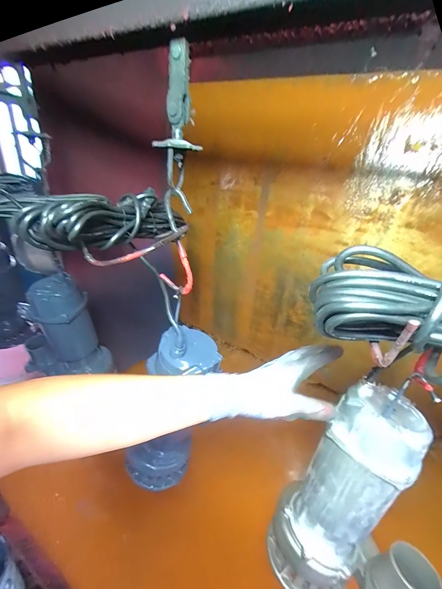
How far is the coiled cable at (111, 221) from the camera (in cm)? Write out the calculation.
Opposite edges: (13, 226), (183, 219)
True size ~ 28.6 cm
Size in pixels = sqrt((183 - 13)**2 + (226 - 219)**2) = 170 px
Focal length ~ 270 px
Depth = focal length * true size / size in pixels = 270 * 28.6 / 170 = 45.4 cm
